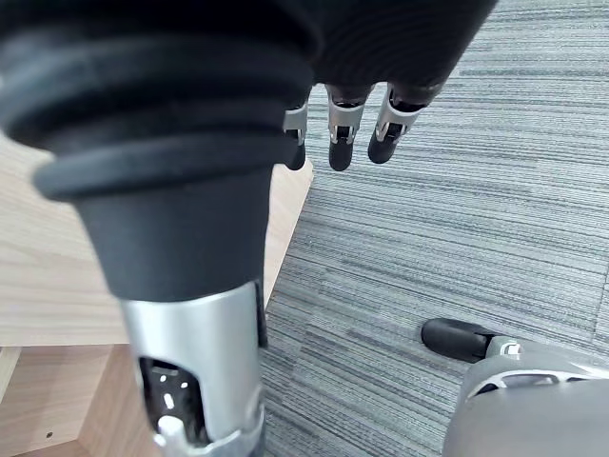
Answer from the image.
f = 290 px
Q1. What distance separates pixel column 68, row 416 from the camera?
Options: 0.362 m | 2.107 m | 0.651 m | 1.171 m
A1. 0.651 m

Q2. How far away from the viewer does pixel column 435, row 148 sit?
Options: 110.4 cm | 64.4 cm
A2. 64.4 cm

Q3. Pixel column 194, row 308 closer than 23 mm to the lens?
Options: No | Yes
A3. No

